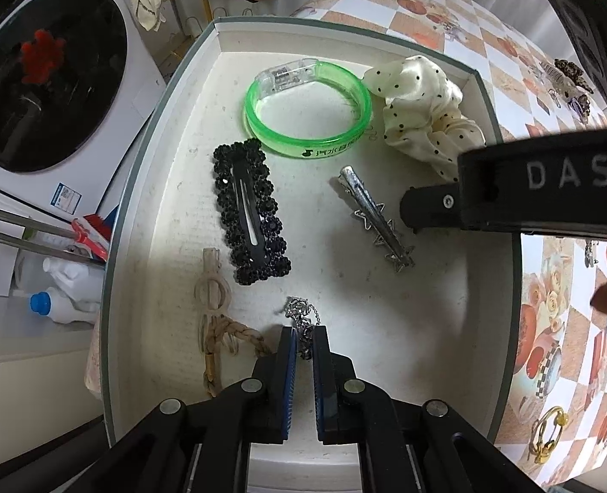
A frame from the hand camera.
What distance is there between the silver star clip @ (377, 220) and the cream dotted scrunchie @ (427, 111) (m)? 0.067m or so.
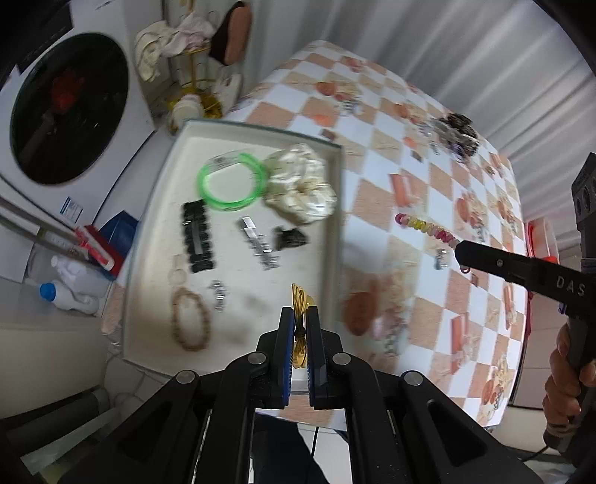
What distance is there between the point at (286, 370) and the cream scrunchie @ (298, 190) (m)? 0.209m or so.
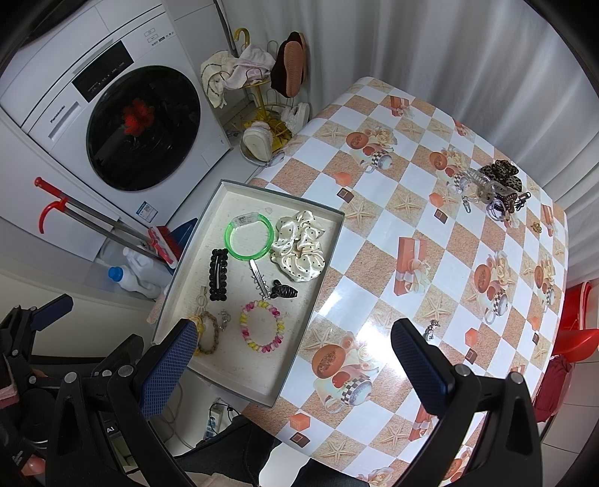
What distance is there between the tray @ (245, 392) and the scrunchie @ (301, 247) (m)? 0.223m or so.
